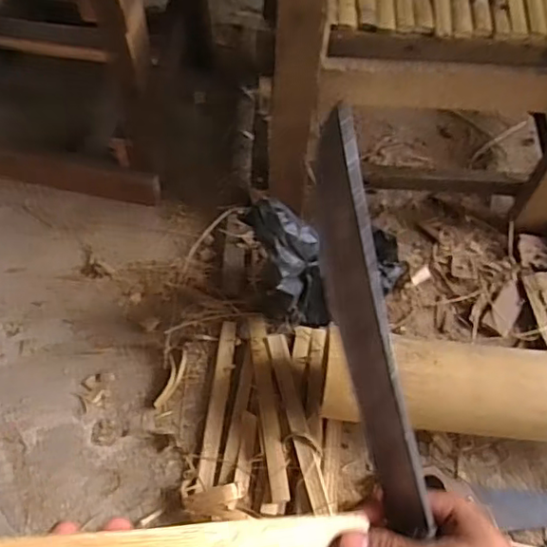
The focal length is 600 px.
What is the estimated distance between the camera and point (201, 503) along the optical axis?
0.708 meters

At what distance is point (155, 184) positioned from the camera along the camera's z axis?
3.309 ft

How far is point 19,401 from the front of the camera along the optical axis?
2.690 ft

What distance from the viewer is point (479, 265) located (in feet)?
3.144

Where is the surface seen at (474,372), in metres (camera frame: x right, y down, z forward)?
(0.245, 0.126, 0.717)

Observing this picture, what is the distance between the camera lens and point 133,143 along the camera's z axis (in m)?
0.999

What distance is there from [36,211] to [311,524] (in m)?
0.845

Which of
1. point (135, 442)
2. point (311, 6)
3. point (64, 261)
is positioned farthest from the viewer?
point (64, 261)

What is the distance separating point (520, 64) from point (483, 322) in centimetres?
34.4

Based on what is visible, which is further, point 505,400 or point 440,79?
point 440,79

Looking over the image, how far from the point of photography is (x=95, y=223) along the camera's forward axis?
0.996 metres

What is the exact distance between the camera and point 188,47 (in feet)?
3.679

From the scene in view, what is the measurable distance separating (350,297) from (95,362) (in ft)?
2.025

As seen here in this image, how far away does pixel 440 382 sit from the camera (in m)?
0.712

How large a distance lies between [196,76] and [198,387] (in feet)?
2.008

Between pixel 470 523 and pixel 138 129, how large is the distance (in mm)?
832

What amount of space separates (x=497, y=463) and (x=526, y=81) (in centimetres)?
50.2

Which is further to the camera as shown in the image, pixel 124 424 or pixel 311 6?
pixel 124 424

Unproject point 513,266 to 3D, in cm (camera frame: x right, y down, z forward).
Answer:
(37.5, -0.2, 94.8)

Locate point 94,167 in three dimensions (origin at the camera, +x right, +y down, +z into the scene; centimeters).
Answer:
(-29.6, -16.4, 102.1)

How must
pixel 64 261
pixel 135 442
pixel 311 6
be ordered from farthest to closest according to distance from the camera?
1. pixel 64 261
2. pixel 135 442
3. pixel 311 6

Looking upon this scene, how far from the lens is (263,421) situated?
2.570 feet
